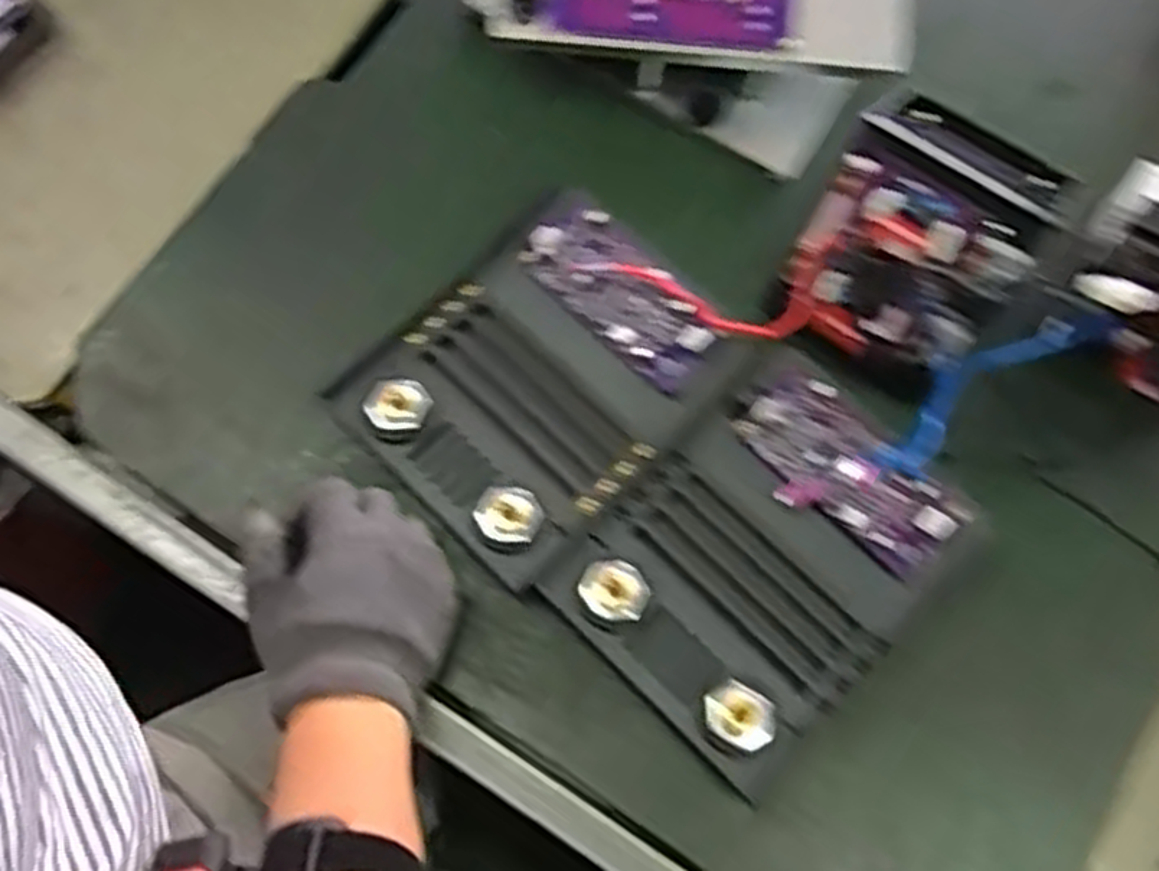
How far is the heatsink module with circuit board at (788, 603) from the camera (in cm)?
53.1
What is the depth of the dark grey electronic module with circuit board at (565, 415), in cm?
56.7
